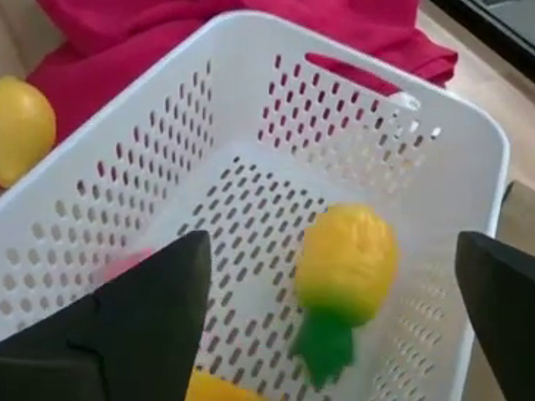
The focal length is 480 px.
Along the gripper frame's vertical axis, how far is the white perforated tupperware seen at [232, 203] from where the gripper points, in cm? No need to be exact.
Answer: It's 5 centimeters down.
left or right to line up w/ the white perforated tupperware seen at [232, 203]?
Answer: Going by the photo, left.
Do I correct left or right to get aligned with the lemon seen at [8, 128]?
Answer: Hmm, left.
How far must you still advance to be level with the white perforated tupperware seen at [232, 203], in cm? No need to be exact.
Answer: Around 14 centimeters forward.
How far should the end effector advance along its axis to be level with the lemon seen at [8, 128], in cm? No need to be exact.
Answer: About 13 centimeters, forward only.
